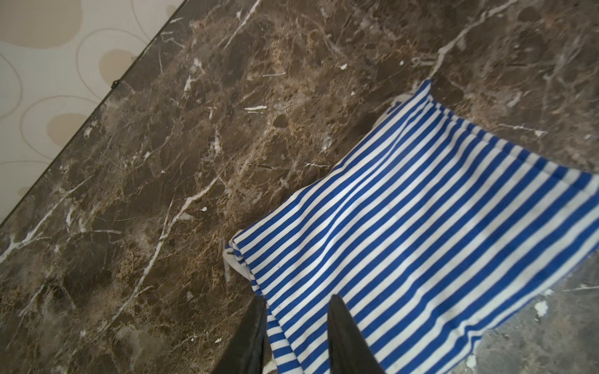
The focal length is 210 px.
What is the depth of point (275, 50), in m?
0.244
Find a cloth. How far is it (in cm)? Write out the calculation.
Location: (444, 223)
Edges: (275, 357), (527, 151)
Span in pixels = √((527 - 275)² + (357 - 151)²) = 325 px
Physical span ≈ 22.6 cm
Distance from the camera = focal length × physical span / span in pixels = 210 × 22.6 / 325 = 14.6 cm
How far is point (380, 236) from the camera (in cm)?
16.6
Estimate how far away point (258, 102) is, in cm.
23.7
